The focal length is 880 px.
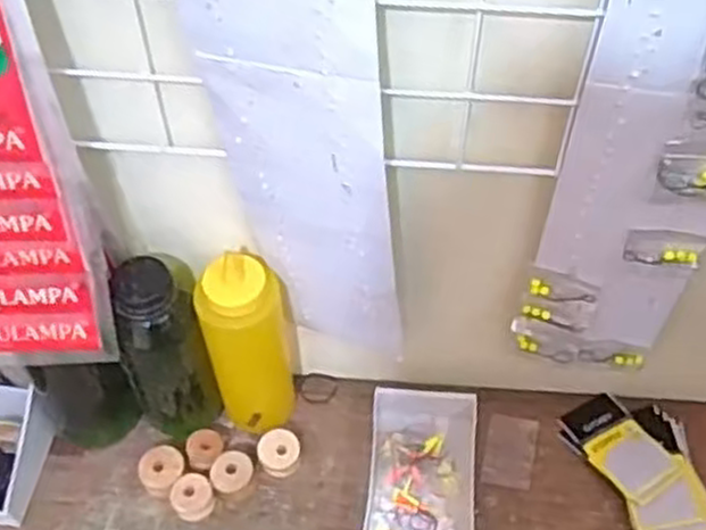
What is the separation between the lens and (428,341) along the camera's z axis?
70.4 cm

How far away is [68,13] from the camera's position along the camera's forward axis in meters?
0.465

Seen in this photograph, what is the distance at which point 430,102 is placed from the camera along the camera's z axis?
48.9cm

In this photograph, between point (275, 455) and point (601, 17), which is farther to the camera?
point (275, 455)

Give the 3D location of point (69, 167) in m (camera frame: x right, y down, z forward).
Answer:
(-0.160, -0.055, 0.502)

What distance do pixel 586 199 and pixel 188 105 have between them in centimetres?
24.1

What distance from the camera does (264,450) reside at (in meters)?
0.699

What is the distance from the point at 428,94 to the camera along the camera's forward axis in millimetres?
483

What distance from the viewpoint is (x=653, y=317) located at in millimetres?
596

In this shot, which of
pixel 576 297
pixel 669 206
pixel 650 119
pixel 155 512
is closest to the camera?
pixel 650 119

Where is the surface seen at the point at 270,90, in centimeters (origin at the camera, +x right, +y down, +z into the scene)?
(-4.4, -9.2, 46.5)

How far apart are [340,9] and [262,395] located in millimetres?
379

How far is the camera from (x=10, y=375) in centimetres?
69.3

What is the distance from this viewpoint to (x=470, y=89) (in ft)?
1.556

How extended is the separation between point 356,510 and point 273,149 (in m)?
0.321

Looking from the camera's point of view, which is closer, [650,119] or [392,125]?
[650,119]

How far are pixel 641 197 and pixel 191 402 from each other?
1.277 feet

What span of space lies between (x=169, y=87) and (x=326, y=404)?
1.106 ft

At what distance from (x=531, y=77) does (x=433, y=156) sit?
0.081m

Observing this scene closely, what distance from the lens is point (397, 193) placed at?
0.554 m

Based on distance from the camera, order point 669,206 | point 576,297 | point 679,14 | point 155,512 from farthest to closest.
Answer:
1. point 155,512
2. point 576,297
3. point 669,206
4. point 679,14

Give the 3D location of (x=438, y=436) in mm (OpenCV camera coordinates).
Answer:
(69, 139, 708)

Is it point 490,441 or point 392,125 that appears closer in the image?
point 392,125
